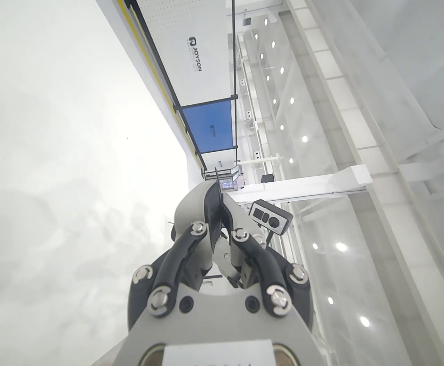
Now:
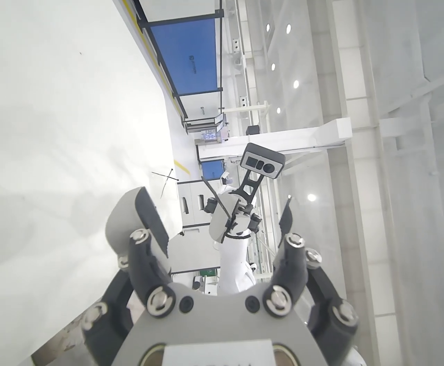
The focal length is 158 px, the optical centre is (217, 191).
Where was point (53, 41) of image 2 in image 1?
[106, 129]
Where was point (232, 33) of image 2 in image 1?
[245, 107]
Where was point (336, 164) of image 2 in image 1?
[362, 211]
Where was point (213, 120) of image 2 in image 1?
[229, 171]
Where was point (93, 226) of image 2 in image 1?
[109, 275]
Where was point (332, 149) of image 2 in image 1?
[353, 195]
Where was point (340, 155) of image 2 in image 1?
[364, 201]
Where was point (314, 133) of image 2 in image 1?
[330, 180]
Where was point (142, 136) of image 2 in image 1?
[163, 191]
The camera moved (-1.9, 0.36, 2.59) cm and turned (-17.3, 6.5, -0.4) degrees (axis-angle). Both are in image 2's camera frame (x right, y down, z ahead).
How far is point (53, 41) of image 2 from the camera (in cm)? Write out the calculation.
Match in image 1: (106, 129)
Lens distortion: too large to triangulate
Depth by eye ~ 18.3 cm
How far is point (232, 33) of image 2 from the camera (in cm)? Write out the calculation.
Match in image 1: (245, 107)
Lens distortion: small
With the camera's turn undone = (245, 107) rotated by (17.3, -6.5, 0.4) degrees = (232, 34)
Parallax in y = 34 - 33 = 1 px, too small to triangulate
Depth by eye ~ 432.8 cm
